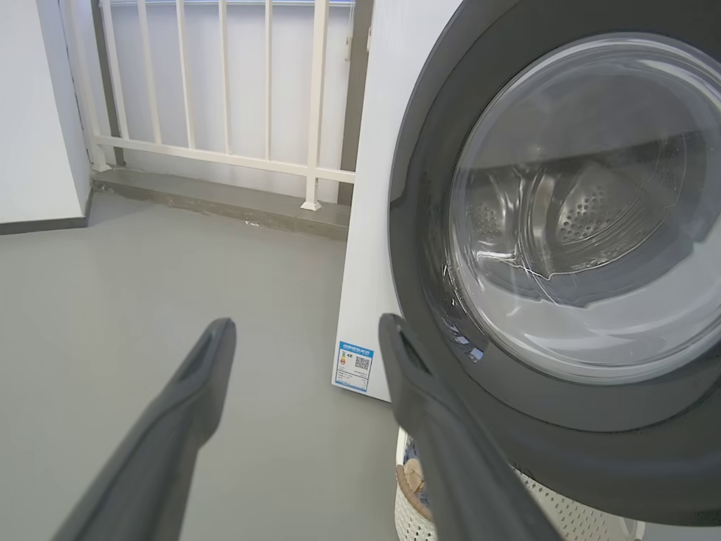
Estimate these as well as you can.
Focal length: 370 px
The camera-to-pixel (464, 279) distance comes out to 56 centimetres.
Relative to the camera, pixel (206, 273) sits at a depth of 107 centimetres.
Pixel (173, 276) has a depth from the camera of 103 centimetres.
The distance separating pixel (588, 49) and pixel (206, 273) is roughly 99 centimetres.
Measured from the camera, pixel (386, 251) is 56 centimetres away.
